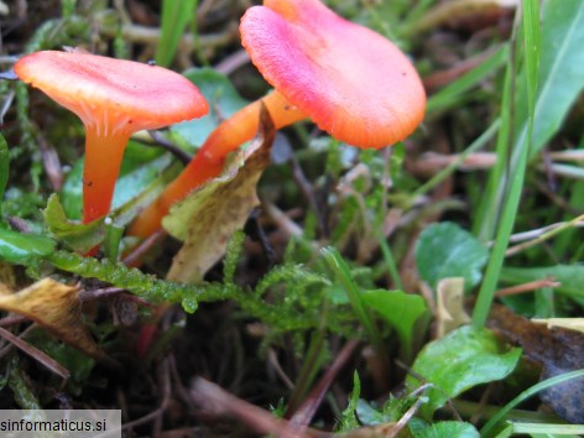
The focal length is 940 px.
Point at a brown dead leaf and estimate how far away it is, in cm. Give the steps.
Location: (218, 208)
Edges: (172, 280), (272, 121)
Apparent span = sqrt((272 - 172)^2 + (280 - 121)^2) = 188 px
Real span ≈ 2.3 cm
Distance = focal length * real span / apparent span = 940 * 2.3 / 188 = 11.5 cm
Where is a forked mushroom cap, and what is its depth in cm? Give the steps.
Location: (113, 90)
Edges: (14, 68), (207, 110)
Apparent span = sqrt((207 - 14)^2 + (110 - 68)^2) = 198 px
Real span ≈ 2.1 cm
Distance = focal length * real span / apparent span = 940 * 2.1 / 198 = 10.0 cm
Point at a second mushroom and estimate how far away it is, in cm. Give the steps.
Location: (307, 85)
Edges: (129, 231), (389, 41)
Apparent span = sqrt((389 - 129)^2 + (231 - 41)^2) = 322 px
Real span ≈ 3.8 cm
Distance = focal length * real span / apparent span = 940 * 3.8 / 322 = 11.1 cm
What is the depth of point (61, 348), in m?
0.107
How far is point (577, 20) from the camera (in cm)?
13.1
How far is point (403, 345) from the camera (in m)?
0.115
